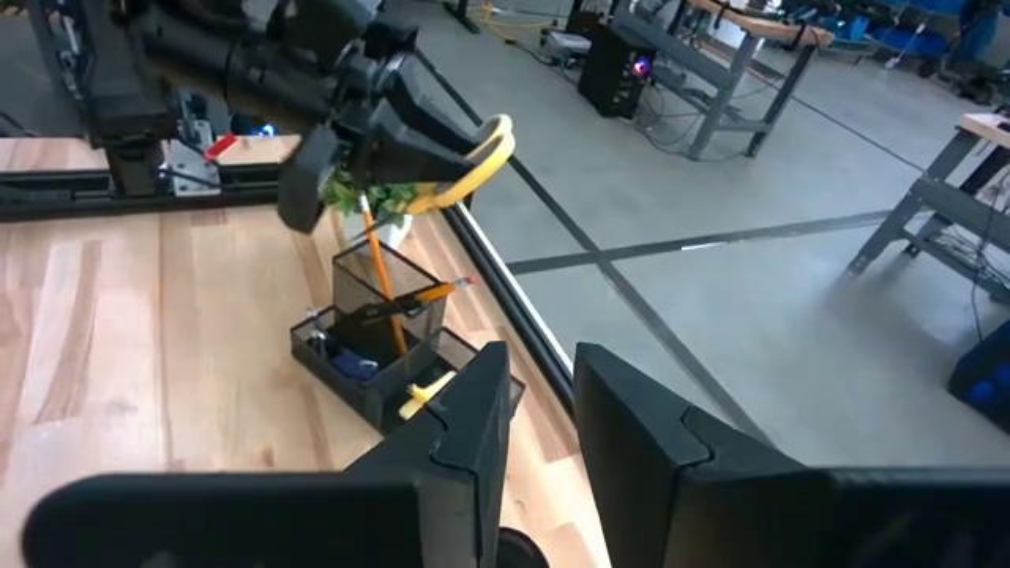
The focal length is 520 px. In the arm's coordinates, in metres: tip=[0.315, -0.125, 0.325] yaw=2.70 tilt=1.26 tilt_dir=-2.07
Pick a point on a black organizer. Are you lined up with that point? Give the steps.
Black organizer: pixel (439, 354)
Where the gripper would land if lowered vertically: below the image
Gap right in the image ≈ -0.022 m
Gap up in the image ≈ 0.297 m
Image right, in the arm's axes = (cos(yaw), sin(yaw)) = (cos(2.70), sin(2.70)) = (-0.904, 0.427)
Image up, in the arm's axes = (-sin(yaw), cos(yaw)) = (-0.427, -0.904)
Move = gap right × image right + gap up × image up = -0.022 × (-0.904, 0.427) + 0.297 × (-0.427, -0.904) = (-0.107, -0.278) m
Goal = tip + move = (0.315, -0.125) + (-0.107, -0.278) = (0.208, -0.403) m
Length of the move = √((-0.107)² + (-0.278)²) = 0.298 m
Lined up (within 0.02 m)? 0.298 ≥ 0.02, so no
